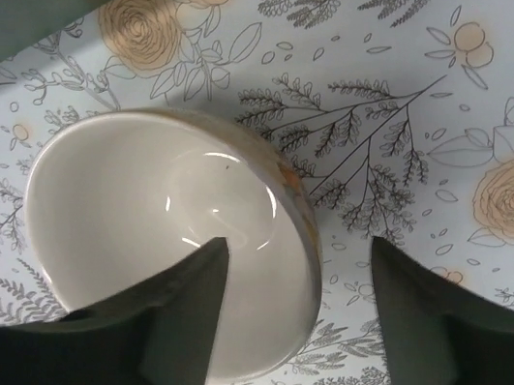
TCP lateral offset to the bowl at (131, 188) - Left: 7.6 centimeters
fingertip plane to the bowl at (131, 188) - 3.2 centimeters
